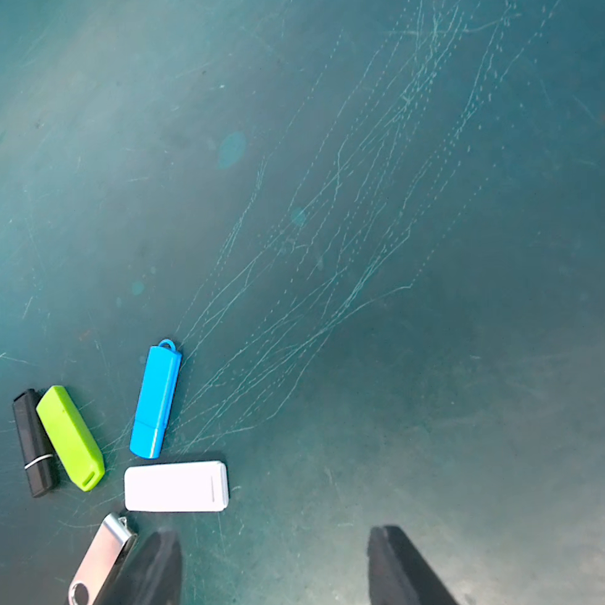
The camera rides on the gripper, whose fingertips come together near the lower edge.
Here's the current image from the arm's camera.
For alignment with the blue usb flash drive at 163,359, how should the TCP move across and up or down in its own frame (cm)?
left 5.2 cm, then down 2.1 cm
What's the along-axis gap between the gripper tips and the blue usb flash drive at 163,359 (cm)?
12.1 cm
